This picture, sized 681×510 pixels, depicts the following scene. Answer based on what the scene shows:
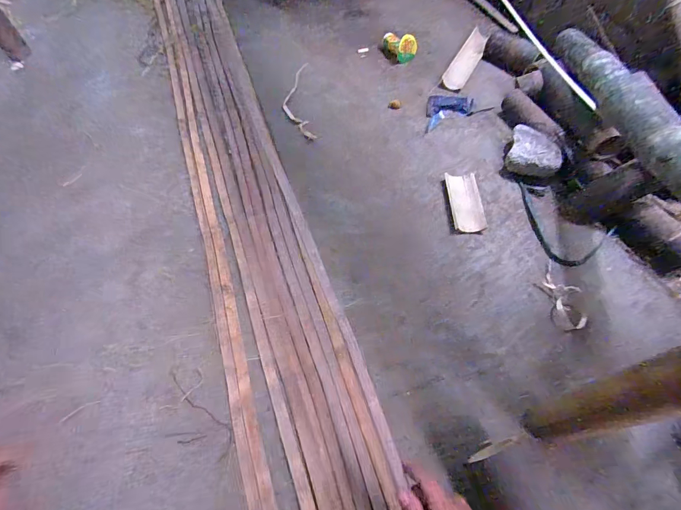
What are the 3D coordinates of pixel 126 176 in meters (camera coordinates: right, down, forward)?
(-0.524, -0.192, 0.873)

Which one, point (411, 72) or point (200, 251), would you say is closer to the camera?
point (200, 251)

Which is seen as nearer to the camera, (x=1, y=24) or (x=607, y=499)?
(x=607, y=499)

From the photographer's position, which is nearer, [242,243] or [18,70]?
[242,243]

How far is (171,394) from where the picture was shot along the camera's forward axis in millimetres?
603

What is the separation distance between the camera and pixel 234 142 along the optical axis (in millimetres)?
931

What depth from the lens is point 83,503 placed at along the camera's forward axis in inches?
21.27

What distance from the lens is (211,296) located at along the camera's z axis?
27.69 inches

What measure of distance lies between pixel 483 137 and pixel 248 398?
81.2 cm

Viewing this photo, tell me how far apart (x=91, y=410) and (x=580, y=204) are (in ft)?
3.38

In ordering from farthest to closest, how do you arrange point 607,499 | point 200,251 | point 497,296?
point 200,251 > point 497,296 > point 607,499

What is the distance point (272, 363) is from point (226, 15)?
46.63 inches

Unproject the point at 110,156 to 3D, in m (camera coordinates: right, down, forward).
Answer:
(-0.587, -0.250, 0.910)

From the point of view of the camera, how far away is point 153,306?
0.68m

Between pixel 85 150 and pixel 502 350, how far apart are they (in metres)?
1.08

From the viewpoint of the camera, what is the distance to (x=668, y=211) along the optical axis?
718 mm

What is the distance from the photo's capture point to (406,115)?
0.97m

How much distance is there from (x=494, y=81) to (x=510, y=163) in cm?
34.9

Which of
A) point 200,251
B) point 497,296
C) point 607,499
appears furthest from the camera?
point 200,251

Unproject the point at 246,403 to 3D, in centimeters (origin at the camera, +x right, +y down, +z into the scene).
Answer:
(-15.9, 25.1, 60.3)

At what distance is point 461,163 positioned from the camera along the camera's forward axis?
0.86 meters

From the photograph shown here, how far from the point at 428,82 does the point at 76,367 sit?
1.07 m

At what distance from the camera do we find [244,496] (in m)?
0.53
